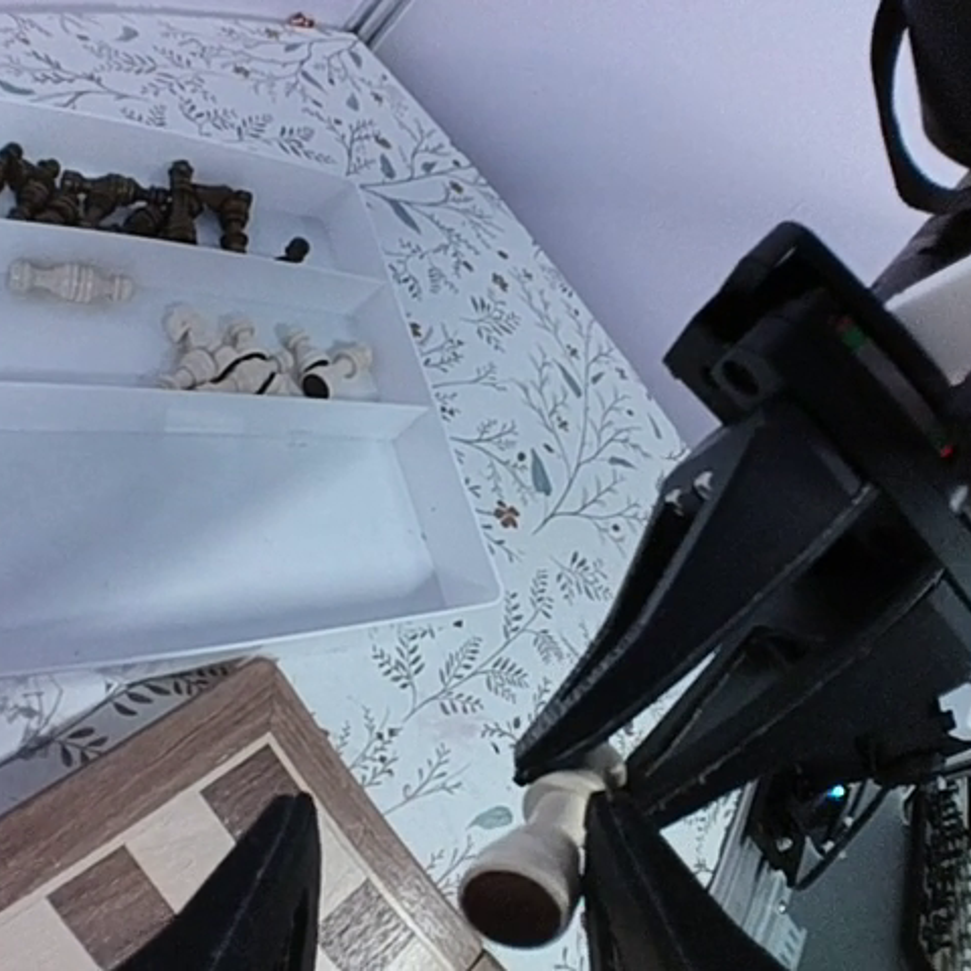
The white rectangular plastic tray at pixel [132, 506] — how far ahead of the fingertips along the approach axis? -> 6 inches
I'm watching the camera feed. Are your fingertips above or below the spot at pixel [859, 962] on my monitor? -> above
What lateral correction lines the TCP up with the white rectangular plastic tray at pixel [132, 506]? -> left by 5 inches
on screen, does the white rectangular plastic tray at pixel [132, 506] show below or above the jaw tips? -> above
